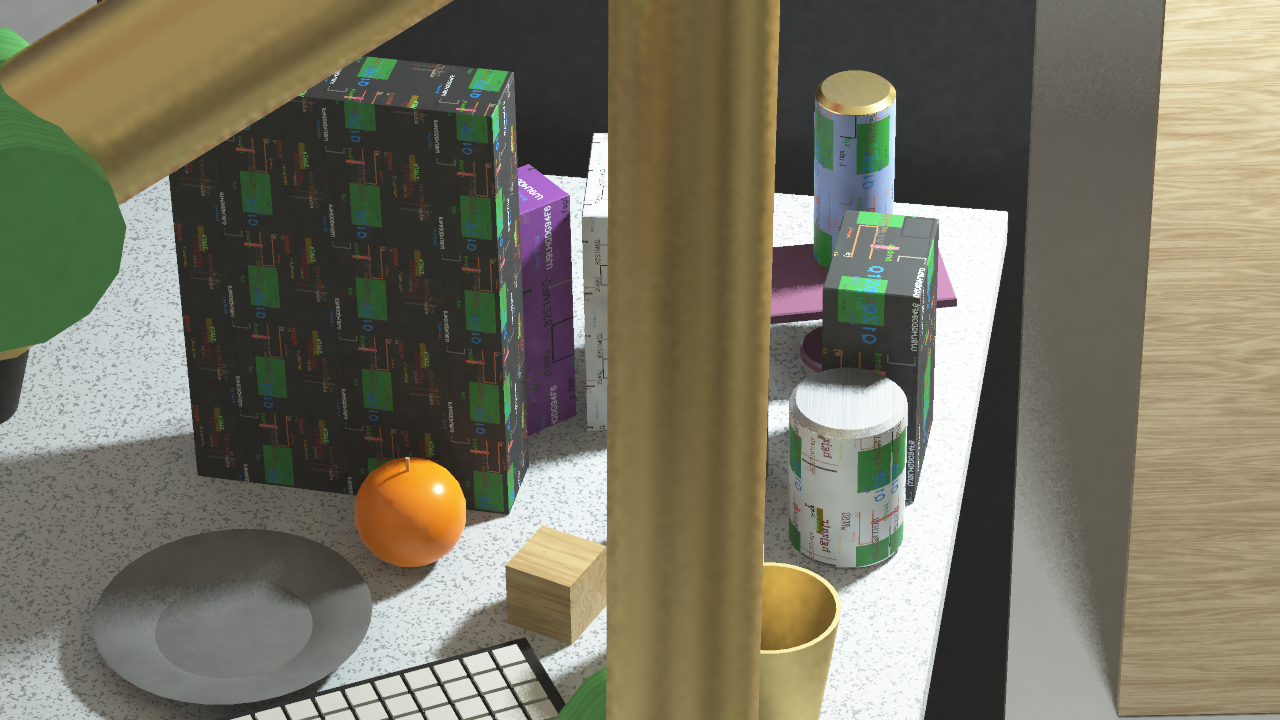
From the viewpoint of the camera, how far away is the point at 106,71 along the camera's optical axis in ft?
6.093

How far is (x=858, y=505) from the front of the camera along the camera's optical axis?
102.86 inches

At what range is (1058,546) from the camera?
3.859 metres

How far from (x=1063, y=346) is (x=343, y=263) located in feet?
5.330

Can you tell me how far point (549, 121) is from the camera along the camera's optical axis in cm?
305.7

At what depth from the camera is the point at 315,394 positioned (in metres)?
2.675

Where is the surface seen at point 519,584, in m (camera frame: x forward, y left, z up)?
(2.584, 0.074, -0.139)

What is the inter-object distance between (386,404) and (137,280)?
33.0cm

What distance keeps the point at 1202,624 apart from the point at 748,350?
161.4 centimetres

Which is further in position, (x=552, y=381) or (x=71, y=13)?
(x=71, y=13)

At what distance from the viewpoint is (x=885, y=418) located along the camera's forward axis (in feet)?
8.503

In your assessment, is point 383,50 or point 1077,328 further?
point 1077,328

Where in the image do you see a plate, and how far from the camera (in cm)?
[232, 616], 261.1 cm

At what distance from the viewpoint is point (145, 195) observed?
3.012 metres

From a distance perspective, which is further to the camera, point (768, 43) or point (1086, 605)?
point (1086, 605)

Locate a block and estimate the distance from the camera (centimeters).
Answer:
(556, 584), 256.7 centimeters

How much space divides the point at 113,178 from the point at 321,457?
2.770 feet

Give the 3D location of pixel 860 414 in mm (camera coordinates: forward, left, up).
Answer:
(2596, -137, -34)

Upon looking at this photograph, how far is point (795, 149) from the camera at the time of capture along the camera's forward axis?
9.958ft
